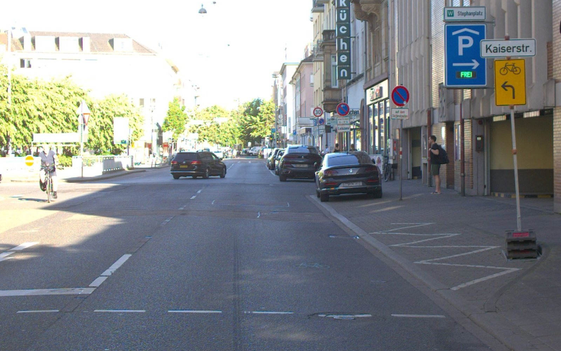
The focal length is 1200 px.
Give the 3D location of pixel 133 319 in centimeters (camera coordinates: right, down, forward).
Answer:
(-132, 129, 1078)

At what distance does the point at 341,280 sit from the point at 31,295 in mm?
3870

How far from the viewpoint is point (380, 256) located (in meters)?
17.8

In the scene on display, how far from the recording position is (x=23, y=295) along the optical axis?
12.6 meters

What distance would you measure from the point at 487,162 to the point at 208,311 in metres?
23.0

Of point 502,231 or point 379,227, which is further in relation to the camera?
point 379,227

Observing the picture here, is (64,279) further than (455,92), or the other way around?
(455,92)

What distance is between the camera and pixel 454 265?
1586 cm

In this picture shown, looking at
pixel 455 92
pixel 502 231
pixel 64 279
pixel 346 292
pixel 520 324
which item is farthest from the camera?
pixel 455 92

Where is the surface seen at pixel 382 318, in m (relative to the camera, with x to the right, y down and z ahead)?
(0.96, 1.33, 11.23)

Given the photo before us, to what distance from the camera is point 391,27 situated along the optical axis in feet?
180

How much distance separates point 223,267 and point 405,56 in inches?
1425

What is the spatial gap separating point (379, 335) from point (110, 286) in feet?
13.5

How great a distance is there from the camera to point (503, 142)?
1325 inches

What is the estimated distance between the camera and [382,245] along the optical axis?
2018 cm

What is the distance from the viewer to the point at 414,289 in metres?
13.6

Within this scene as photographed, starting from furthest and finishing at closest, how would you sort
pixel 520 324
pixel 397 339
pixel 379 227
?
pixel 379 227 → pixel 520 324 → pixel 397 339

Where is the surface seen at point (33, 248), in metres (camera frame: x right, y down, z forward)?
(-3.93, 1.15, 19.00)

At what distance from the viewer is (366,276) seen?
1496 cm

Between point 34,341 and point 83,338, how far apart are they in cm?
39

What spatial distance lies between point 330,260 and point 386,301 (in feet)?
15.0

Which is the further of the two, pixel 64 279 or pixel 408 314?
pixel 64 279

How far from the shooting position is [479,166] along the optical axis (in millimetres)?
33857
